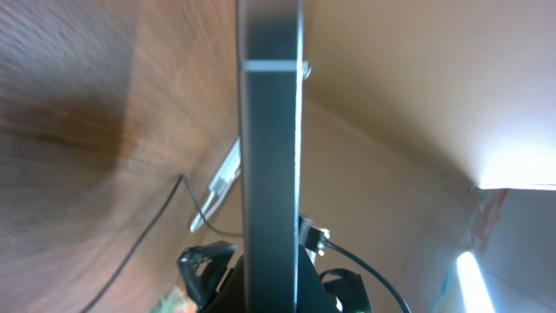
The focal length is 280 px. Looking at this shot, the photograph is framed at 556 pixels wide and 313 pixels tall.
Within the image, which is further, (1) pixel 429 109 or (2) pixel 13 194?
(1) pixel 429 109

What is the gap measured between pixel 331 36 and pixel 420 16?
20.9 cm

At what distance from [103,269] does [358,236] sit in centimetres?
82.3

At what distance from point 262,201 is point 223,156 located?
48.6cm

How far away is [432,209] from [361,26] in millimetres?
727

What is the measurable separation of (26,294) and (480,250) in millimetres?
3077

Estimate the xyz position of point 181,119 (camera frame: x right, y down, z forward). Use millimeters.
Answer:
(-93, -36, 268)

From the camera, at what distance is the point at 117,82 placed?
0.161 m

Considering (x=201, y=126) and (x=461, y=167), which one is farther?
(x=461, y=167)

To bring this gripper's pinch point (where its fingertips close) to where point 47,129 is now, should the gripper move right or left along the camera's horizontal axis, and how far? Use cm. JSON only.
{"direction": "left", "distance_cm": 11.1}

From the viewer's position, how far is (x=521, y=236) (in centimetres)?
221.7

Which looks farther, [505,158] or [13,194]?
[505,158]

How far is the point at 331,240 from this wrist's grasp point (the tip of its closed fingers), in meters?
0.912

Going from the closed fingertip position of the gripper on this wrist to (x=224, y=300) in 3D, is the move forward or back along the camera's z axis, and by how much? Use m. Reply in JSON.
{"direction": "back", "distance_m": 0.037}

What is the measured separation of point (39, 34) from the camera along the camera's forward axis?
10.7cm

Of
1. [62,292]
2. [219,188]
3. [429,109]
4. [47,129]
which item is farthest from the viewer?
[429,109]

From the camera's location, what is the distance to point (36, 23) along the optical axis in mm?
104

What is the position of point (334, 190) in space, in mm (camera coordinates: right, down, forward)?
(192, 115, 967)

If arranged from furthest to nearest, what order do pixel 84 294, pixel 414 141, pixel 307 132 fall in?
pixel 307 132, pixel 414 141, pixel 84 294

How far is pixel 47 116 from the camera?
0.428ft

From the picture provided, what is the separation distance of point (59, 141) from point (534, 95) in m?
0.640

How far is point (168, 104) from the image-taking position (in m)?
0.231

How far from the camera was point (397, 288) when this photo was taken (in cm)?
95.8

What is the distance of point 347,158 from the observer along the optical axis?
0.976 meters

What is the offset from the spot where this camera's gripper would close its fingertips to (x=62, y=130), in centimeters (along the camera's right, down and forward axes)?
(-11.0, -4.7, 4.8)

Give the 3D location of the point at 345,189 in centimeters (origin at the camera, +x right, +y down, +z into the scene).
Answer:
(22.8, 10.9, 97.0)

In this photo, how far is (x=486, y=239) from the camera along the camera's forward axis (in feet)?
8.096
